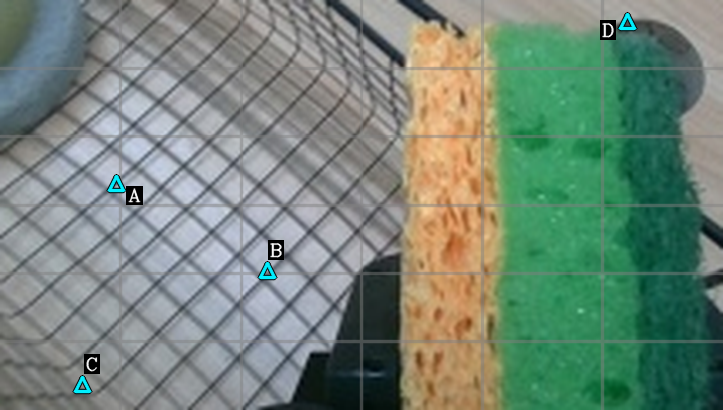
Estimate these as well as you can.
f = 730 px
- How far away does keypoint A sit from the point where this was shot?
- 28.5 cm
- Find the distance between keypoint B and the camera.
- 27.3 cm
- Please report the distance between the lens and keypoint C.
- 25.9 cm
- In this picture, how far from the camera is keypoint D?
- 31.5 cm
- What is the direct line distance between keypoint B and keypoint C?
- 7.3 cm
